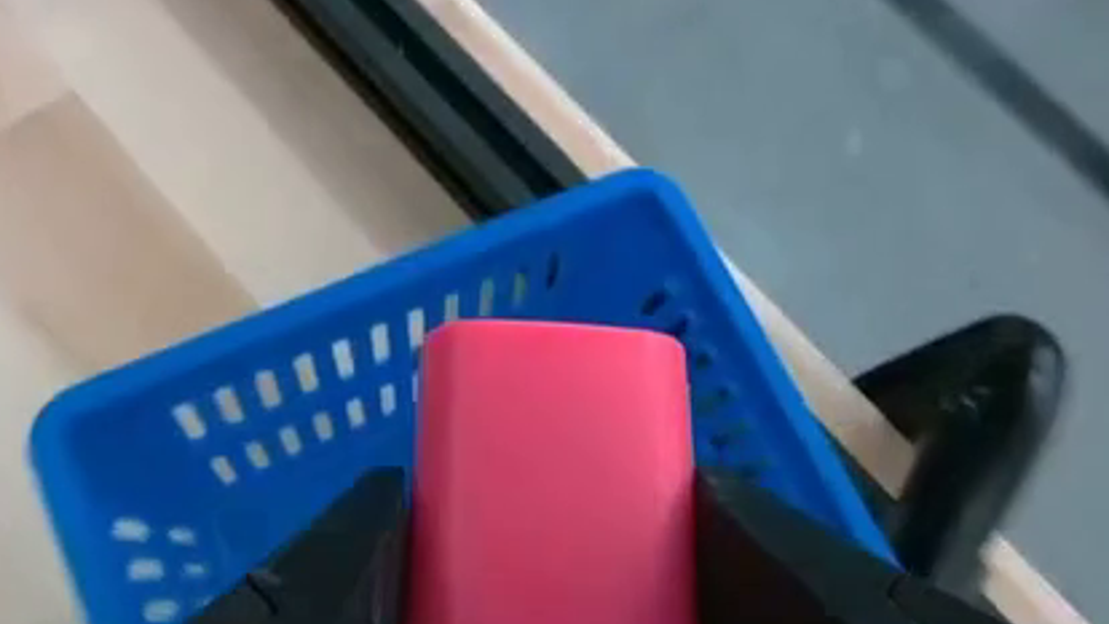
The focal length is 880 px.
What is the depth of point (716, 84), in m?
1.247
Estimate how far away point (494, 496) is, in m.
0.093
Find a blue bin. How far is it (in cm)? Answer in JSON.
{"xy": [296, 424], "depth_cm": 15.9}
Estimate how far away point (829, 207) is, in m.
1.216
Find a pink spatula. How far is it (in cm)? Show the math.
Position in the image: (547, 491)
Edges: (408, 578), (695, 578)
Span in the image = 695 - 408 = 287 px
Real span ≈ 3.0 cm
Depth = focal length * real span / span in the image = 880 * 3.0 / 287 = 9.2 cm
